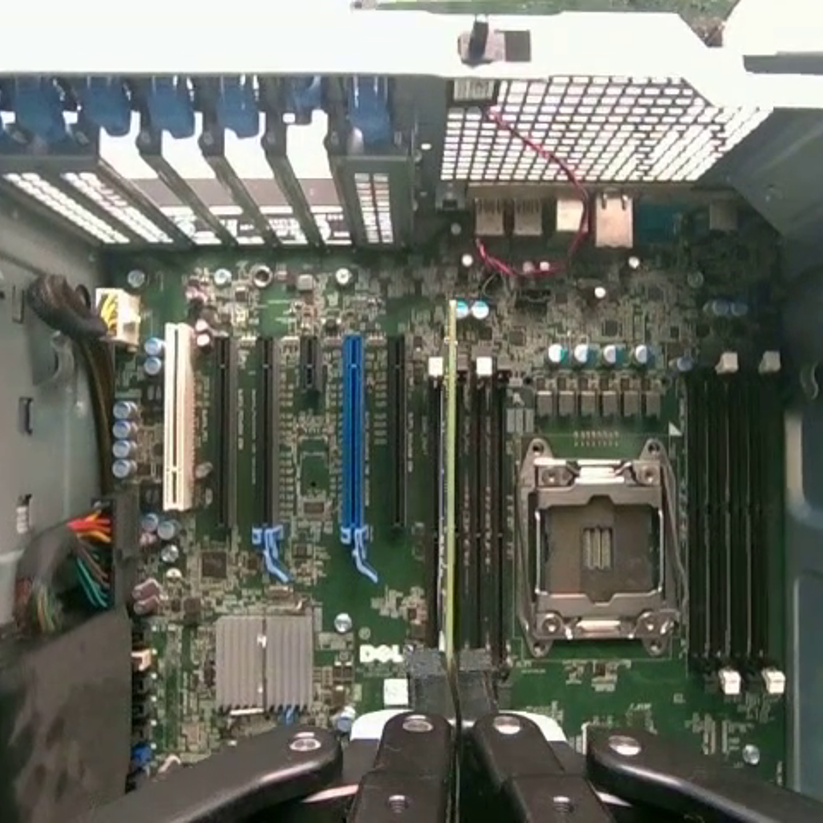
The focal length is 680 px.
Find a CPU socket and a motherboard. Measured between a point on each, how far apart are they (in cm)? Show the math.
CPU socket: at (597, 535), depth ≈ 32.1 cm
Motherboard: at (388, 455), depth ≈ 32.1 cm
Gap across the image ≈ 10.7 cm
Depth gap = 32.1 - 32.1 = 0.0 cm
Straight-line distance = sqrt(gap across the image^2 + depth gap^2) = sqrt(10.7^2 + 0.0^2) = 10.7 cm
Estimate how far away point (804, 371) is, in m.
0.310
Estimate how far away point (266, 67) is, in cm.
17.6
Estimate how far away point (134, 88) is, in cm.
20.7
